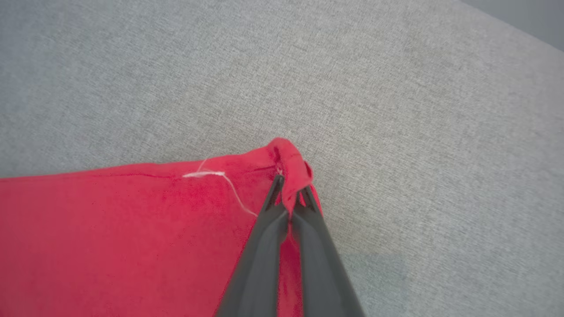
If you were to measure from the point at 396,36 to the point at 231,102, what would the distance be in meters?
0.124

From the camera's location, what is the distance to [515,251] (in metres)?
0.131

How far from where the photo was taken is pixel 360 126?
14.0 cm

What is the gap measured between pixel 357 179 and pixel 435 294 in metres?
0.085

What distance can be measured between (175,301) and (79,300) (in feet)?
0.193

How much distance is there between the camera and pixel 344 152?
0.138 m

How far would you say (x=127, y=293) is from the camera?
12.1cm

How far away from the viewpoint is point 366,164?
13.7 cm

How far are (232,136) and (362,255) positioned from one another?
110 mm

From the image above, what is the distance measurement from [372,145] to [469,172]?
0.217 feet

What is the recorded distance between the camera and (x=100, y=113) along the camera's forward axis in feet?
0.478

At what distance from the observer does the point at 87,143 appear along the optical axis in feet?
0.472

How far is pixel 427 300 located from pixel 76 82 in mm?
276

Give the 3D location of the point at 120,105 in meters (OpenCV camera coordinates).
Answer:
(-0.109, -0.035, 0.146)

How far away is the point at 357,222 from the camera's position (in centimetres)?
13.3

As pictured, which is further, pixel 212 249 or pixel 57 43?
pixel 57 43

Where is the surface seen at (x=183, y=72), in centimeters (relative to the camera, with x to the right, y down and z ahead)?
(-6.7, -5.7, 14.7)

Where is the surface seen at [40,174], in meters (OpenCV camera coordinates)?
(-0.168, 0.012, 0.144)

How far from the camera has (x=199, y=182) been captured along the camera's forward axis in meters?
0.136

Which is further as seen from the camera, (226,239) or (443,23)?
(443,23)
